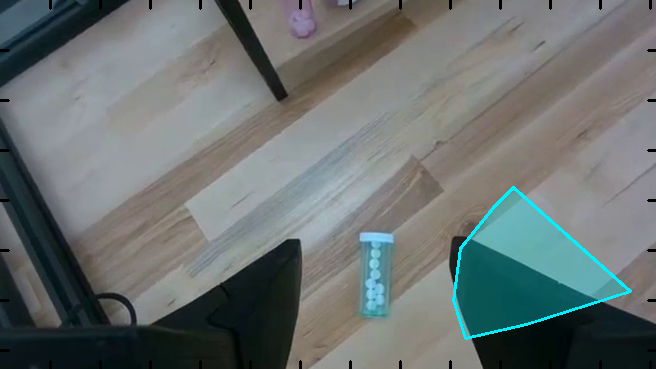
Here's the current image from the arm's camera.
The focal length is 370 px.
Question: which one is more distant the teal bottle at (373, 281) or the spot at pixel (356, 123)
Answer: The spot at pixel (356, 123).

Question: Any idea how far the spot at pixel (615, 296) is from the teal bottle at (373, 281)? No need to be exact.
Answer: Roughly 19 cm.

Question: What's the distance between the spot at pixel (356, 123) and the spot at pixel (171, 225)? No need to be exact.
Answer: Roughly 19 cm.

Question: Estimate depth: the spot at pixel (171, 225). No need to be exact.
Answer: Roughly 33 cm.

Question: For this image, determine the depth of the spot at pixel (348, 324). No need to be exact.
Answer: Roughly 29 cm.

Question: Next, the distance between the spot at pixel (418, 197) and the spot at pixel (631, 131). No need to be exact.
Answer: Roughly 19 cm.

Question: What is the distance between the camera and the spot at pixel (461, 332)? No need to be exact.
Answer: Roughly 28 cm.

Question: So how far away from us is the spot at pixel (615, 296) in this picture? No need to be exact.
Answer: Roughly 27 cm.

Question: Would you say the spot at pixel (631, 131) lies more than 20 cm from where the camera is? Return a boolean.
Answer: True

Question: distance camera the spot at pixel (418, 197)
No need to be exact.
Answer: Roughly 31 cm.

